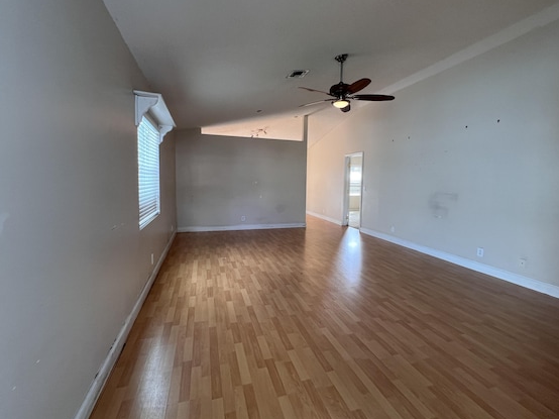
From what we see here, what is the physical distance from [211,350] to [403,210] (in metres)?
4.62

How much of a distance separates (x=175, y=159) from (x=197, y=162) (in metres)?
0.52

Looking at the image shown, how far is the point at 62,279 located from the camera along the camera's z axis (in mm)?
1290

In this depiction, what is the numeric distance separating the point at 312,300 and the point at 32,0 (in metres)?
2.97

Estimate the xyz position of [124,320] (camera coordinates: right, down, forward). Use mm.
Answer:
(-1264, 904, 2310)

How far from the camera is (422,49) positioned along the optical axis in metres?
3.49

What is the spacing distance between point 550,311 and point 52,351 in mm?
4155

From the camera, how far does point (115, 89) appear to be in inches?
78.7

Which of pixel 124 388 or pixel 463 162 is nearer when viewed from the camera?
pixel 124 388

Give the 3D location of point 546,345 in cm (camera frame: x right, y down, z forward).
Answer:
(222, 112, 219)

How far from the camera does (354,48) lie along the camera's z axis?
120 inches

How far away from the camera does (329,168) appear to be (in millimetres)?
8418

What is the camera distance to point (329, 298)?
10.1ft

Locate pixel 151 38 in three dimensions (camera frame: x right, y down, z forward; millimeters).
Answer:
(-1051, -1416, 2212)

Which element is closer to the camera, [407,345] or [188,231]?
[407,345]

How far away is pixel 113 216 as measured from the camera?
6.53ft

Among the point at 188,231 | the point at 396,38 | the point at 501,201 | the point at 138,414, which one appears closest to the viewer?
the point at 138,414

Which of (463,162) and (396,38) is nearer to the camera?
(396,38)

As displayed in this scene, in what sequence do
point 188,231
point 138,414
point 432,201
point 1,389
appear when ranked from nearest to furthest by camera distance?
1. point 1,389
2. point 138,414
3. point 432,201
4. point 188,231

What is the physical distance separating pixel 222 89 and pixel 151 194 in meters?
1.74

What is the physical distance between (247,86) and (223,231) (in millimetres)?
4092

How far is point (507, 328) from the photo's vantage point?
8.04 ft

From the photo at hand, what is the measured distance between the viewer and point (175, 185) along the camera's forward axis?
6.55m
